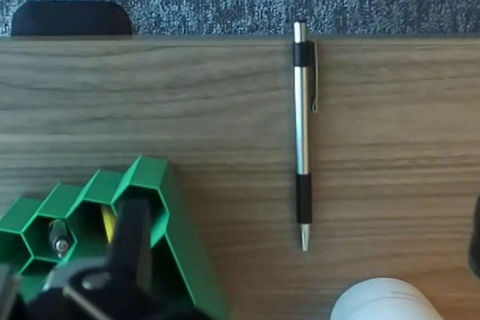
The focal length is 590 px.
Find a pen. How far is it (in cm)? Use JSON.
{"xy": [306, 67], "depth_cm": 30.0}
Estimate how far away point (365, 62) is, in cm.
30.2
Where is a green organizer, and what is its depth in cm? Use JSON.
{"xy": [14, 245], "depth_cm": 32.0}
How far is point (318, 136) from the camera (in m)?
0.316
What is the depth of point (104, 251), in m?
0.294
